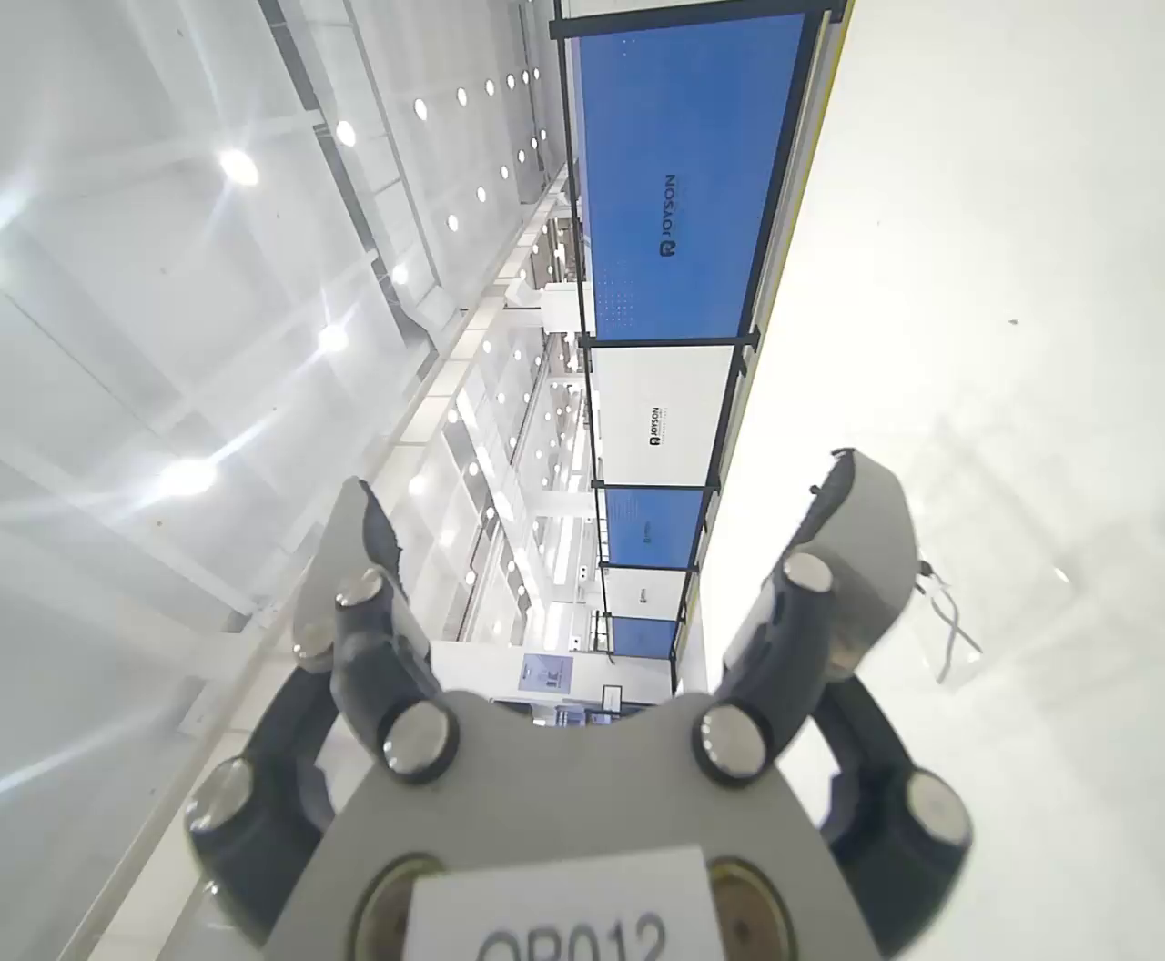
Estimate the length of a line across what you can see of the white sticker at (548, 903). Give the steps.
True size ≈ 3.3 cm
Edges: (410, 903), (714, 903)
Apparent size = 714 - 410 = 304 px
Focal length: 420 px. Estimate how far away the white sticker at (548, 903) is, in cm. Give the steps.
Distance = focal length · true size / apparent size = 420 · 3.3 / 304 = 4.6 cm
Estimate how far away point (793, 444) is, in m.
0.398
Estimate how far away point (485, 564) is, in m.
5.799
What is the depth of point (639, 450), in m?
3.131
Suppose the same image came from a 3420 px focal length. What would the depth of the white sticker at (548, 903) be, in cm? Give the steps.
Distance = focal length · true size / apparent size = 3420 · 3.3 / 304 = 37.1 cm
